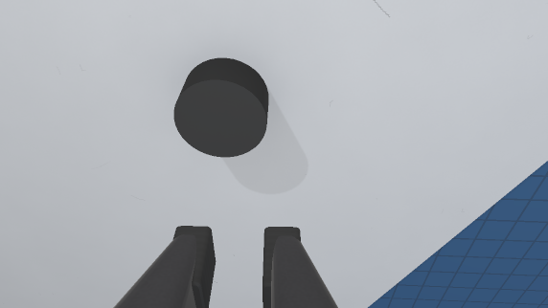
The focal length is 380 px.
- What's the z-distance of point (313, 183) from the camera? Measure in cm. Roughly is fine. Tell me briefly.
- Point (313, 183) sits 21cm from the camera.
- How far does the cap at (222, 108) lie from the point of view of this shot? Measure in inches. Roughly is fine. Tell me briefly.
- From the lens, the cap at (222, 108) is about 6in away.
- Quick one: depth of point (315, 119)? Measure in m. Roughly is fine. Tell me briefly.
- Point (315, 119) sits 0.18m from the camera.
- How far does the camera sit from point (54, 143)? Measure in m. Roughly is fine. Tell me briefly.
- Relative to the camera, point (54, 143) sits at a depth of 0.20m.
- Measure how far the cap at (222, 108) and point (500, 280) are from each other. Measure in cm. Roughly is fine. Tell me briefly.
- The direct distance between the cap at (222, 108) and point (500, 280) works out to 23cm.
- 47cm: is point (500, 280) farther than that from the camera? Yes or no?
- No.
